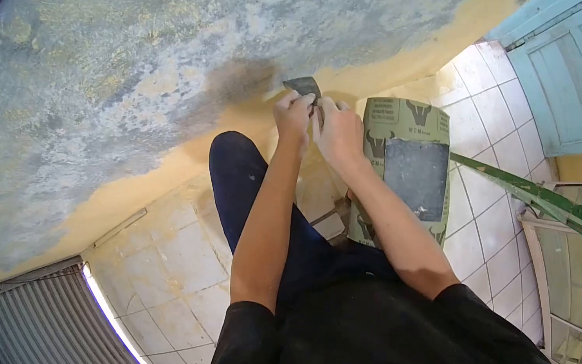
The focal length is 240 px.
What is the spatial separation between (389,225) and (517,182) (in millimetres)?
545

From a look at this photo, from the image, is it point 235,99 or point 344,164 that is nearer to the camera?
point 344,164

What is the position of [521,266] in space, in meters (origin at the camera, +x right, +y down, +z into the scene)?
(1.491, 0.570, 0.953)

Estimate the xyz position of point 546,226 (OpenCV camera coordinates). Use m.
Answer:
(1.413, 0.250, 0.744)

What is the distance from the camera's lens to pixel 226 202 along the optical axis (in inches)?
16.75

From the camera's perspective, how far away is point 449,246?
101.7 centimetres

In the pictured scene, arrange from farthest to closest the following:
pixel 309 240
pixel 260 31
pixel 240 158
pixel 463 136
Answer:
pixel 463 136, pixel 309 240, pixel 240 158, pixel 260 31

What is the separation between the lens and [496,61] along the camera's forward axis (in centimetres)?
98.1

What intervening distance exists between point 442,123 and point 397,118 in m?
0.102

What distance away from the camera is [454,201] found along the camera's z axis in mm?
992

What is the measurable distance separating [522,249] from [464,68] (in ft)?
3.954

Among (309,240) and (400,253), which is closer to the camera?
(400,253)

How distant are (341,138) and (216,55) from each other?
0.778ft

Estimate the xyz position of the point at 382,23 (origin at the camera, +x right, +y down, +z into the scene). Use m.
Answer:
(0.174, -0.324, 0.385)

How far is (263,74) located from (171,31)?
24.6cm

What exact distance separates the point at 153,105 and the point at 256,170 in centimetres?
22.1

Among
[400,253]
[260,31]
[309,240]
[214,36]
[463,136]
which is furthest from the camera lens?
[463,136]

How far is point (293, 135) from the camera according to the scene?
16.01 inches

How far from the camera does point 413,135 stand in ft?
1.195

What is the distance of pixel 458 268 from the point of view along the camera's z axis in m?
1.014

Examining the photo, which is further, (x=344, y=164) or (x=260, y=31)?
(x=344, y=164)

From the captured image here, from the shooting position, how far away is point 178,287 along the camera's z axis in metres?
1.040

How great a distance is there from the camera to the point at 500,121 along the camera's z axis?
977 mm
